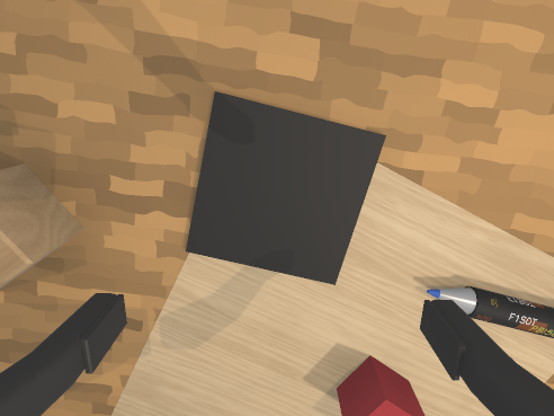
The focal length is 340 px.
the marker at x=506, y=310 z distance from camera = 0.19m.
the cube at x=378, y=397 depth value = 0.20m.
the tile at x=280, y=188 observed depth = 0.19m.
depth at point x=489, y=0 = 0.16m.
